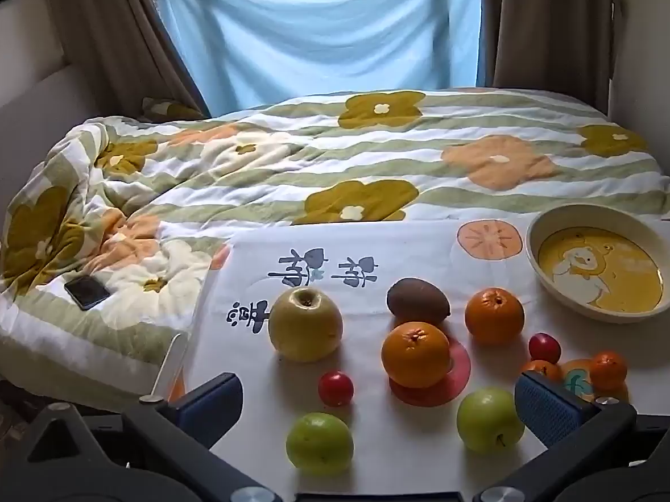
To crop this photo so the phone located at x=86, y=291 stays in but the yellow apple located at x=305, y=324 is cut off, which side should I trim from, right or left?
Right.
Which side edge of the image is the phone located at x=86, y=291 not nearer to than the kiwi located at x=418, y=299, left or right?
Right.
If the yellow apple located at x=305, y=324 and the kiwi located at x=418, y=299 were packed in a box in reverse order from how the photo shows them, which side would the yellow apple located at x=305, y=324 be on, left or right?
Right.
